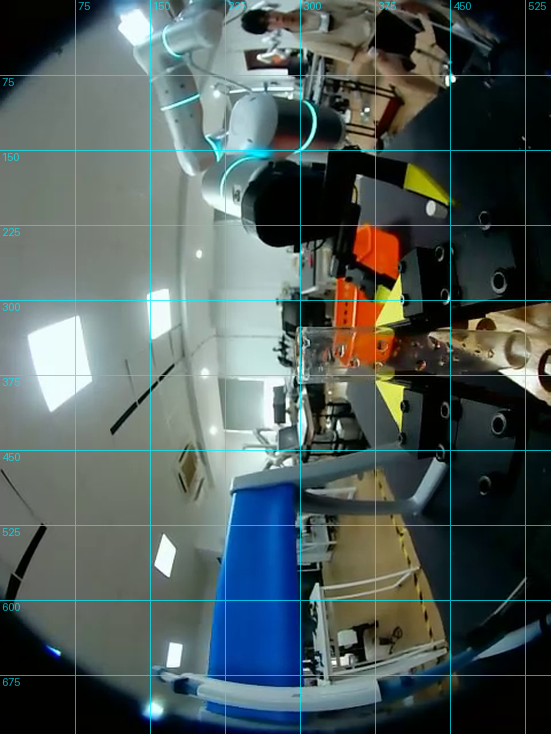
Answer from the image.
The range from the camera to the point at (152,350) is 2.79 m.
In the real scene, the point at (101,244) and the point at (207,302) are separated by 3.22 m, point to point.
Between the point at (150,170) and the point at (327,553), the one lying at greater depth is the point at (327,553).
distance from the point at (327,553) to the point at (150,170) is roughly 6.55 m
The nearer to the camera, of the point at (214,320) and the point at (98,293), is the point at (98,293).
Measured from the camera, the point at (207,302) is 4.80 m away.
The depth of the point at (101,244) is 1.58 m.
